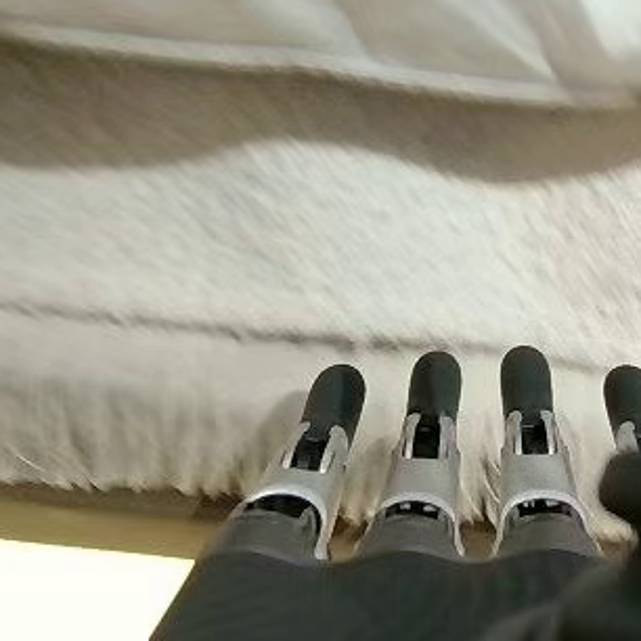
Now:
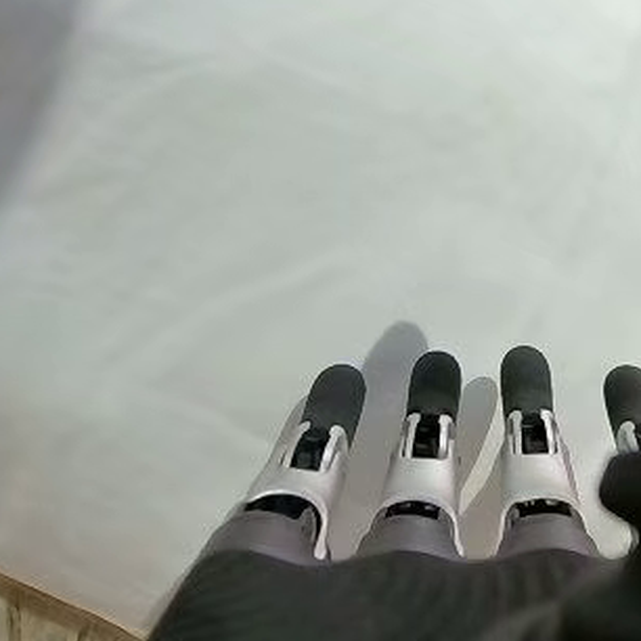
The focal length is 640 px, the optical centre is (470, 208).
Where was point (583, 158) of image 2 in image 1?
out of view
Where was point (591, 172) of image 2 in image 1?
out of view
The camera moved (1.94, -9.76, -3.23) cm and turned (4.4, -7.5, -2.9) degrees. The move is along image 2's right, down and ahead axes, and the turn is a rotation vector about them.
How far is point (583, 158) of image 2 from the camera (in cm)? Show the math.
In image 1: out of view, so can't triangulate
Estimated depth ≈ 23.1 cm
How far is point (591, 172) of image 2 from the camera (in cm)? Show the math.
In image 1: out of view, so can't triangulate
Estimated depth ≈ 23.1 cm
